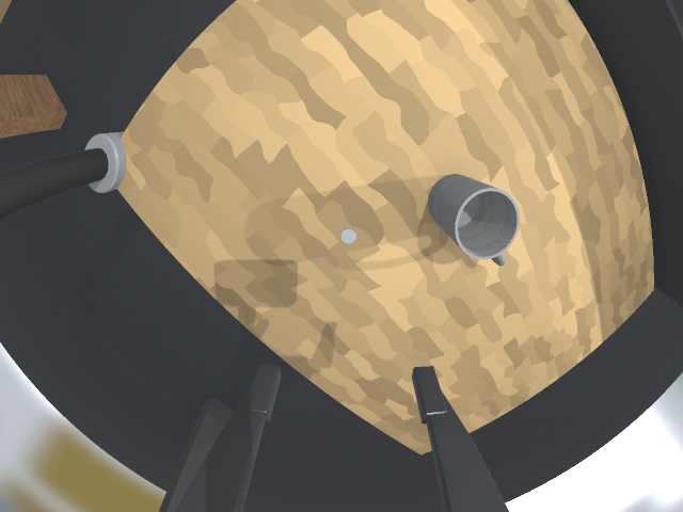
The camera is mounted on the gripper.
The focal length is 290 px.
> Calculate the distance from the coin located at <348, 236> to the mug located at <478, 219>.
roughly 164 mm
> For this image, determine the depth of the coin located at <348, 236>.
roughly 350 mm
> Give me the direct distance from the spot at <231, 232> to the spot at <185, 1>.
roughly 1042 mm
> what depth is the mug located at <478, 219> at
roughly 321 mm
